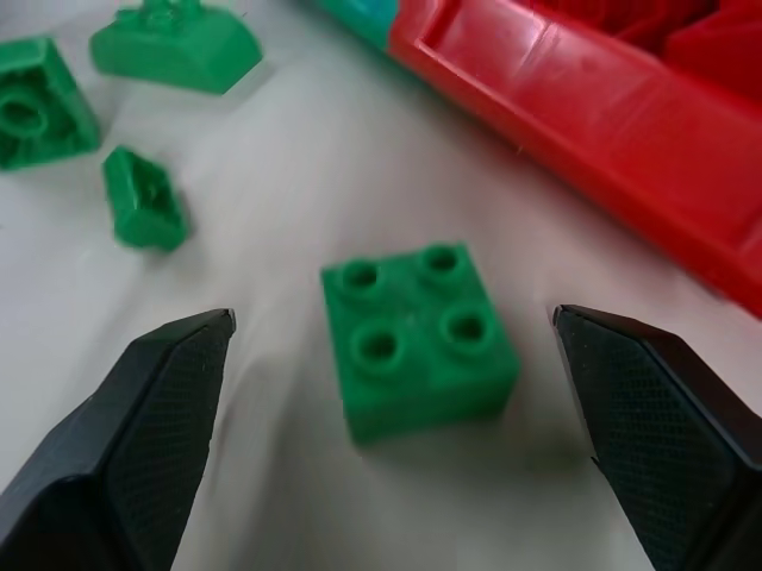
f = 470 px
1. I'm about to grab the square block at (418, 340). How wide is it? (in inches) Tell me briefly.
Looks like 1.2 in.
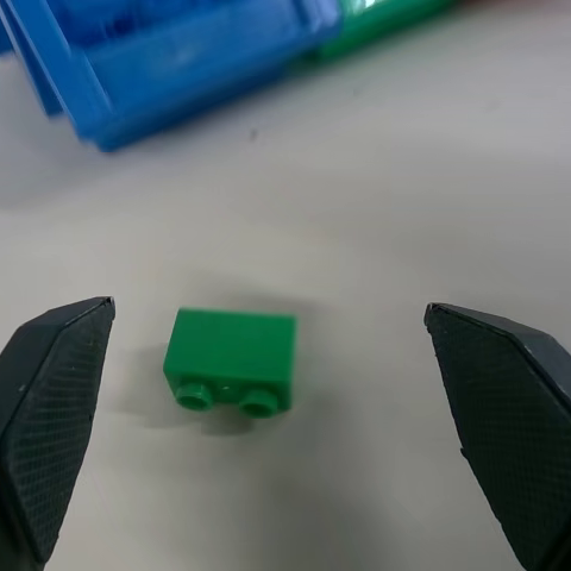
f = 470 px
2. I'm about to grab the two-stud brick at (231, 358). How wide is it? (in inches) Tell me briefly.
Looks like 1.2 in.
